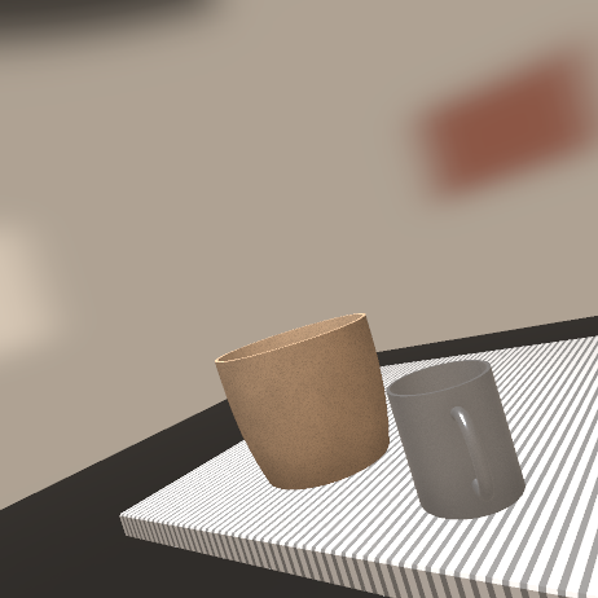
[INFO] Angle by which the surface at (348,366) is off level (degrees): 88 deg
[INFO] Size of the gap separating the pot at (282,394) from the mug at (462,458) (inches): 2.9 in
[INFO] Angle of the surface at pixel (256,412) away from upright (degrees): 3 deg
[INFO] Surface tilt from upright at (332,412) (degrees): 6 deg
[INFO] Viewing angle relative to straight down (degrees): 89 deg
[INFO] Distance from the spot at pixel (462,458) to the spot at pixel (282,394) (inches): 7.4 in
